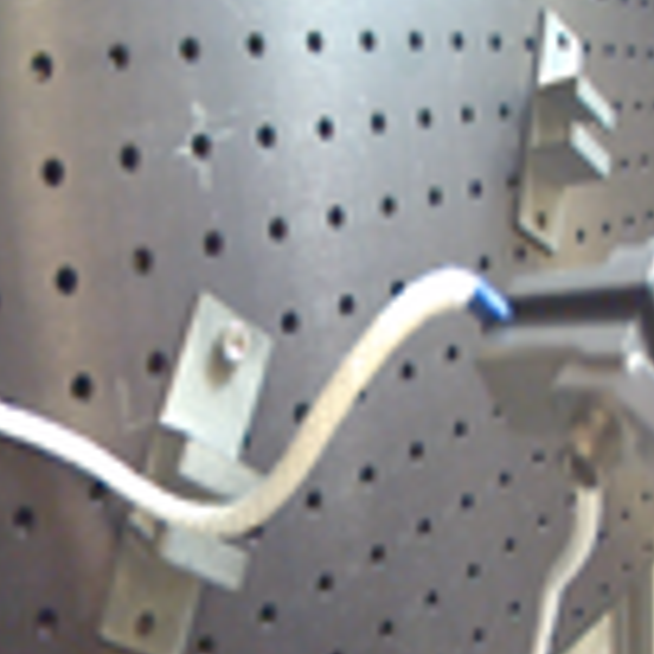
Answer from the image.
**Question:** For the log: distance between the surface at (67, 304) and the surface at (48, 150)? (Unit: cm)
**Answer:** 3.5

**Question:** I need to know if the surface at (349, 445) is closer than 11cm to the camera.
**Answer:** No

**Question:** How far from the camera would you say the surface at (48, 150) is? (Unit: cm)
**Answer:** 18.8

**Question:** Camera-to-surface at (381, 169) range? (Unit: cm)
**Answer:** 25.6

**Question:** is the surface at (266, 80) further away than 45cm from cam
**Answer:** No

**Question:** Which one is farther, camera-wise: the surface at (573, 54) or the surface at (80, 137)?
**Answer:** surface at (573, 54)

**Question:** Where along the depth axis is the surface at (67, 304), counting from the camera? (Unit: cm)
**Answer:** 19.2

